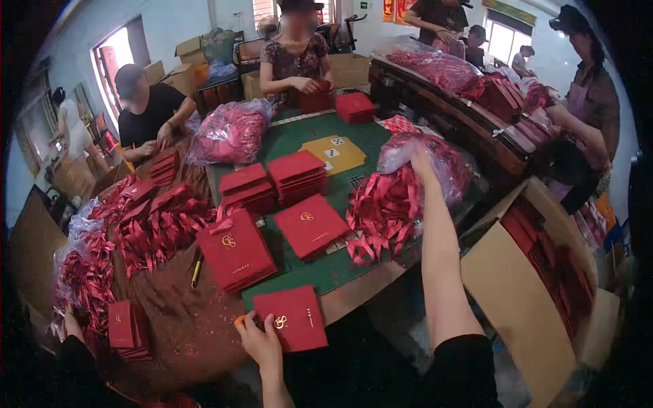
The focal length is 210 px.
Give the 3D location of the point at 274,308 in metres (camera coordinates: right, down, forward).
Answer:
(-0.114, 0.229, 0.410)

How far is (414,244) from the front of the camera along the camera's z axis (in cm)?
49.4

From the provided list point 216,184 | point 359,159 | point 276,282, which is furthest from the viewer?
point 359,159

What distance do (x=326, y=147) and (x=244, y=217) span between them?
17.94 inches

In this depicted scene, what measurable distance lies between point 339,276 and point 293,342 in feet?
0.612

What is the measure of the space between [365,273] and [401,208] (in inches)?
7.75

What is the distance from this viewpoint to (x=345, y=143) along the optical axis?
0.797 meters

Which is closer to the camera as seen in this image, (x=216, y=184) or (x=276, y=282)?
(x=276, y=282)

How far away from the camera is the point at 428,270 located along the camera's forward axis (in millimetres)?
327

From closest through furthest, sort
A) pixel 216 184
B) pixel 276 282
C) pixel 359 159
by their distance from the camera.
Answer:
pixel 276 282
pixel 216 184
pixel 359 159

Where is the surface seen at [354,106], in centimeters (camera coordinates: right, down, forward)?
(14.7, -50.5, 97.9)

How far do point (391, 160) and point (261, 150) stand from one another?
45.5 cm

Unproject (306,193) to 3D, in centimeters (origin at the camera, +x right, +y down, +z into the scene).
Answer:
(-5.3, -3.0, 57.4)

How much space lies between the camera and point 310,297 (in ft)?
1.364

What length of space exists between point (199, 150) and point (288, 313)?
646 mm

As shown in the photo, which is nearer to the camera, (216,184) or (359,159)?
(216,184)

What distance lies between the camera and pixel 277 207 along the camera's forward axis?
1.836 feet

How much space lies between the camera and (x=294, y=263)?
0.484m

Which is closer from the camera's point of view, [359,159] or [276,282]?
[276,282]

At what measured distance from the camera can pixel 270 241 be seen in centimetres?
52.4

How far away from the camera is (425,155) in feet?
1.668

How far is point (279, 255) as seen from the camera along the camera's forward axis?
50.1cm

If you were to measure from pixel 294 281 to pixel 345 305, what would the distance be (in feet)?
0.430
